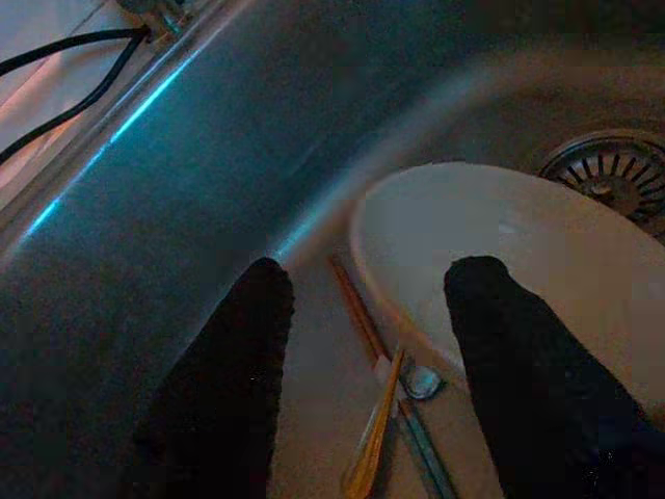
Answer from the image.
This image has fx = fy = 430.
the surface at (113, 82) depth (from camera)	32cm.
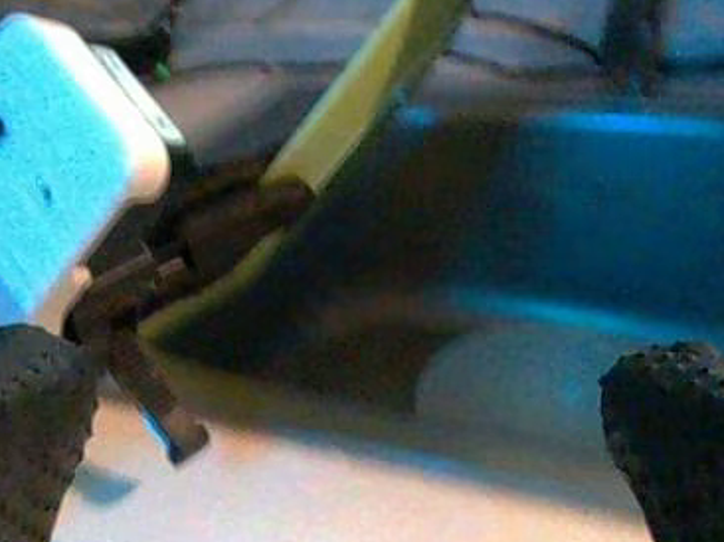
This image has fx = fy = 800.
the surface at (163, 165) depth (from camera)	16cm.
